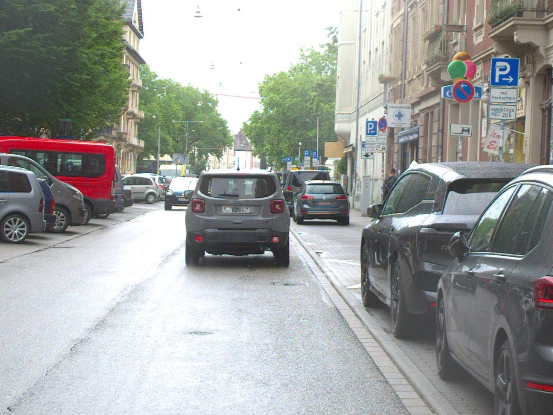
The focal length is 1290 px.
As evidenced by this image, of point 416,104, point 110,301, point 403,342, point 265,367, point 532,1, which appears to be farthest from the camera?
point 416,104

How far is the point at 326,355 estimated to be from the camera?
11000 mm

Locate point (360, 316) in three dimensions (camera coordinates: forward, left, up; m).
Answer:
(14.51, -0.94, -1.21)

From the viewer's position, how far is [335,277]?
1987 cm

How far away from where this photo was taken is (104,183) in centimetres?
3839

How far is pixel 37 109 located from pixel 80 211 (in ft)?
41.3

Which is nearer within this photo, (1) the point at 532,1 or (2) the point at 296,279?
(2) the point at 296,279

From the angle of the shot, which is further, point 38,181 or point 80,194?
point 80,194

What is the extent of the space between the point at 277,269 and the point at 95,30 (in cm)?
2496

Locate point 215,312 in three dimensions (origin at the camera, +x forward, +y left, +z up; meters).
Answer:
(14.38, 0.68, -1.16)

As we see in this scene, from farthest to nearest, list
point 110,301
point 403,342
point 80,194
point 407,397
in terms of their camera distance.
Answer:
point 80,194 > point 110,301 > point 403,342 > point 407,397

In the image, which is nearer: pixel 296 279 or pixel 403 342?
pixel 403 342

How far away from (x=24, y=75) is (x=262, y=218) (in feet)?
74.5

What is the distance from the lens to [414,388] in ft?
31.4

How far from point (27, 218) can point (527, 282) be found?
70.9ft

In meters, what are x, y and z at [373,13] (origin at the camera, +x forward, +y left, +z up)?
(65.77, -4.98, 9.83)

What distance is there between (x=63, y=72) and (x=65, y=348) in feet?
112

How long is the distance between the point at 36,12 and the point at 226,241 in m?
22.5

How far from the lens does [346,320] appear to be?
45.2ft

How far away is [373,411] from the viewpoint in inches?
333

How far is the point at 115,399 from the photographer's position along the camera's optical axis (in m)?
8.87

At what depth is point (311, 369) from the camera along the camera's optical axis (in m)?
10.4

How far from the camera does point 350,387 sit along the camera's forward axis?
9411mm
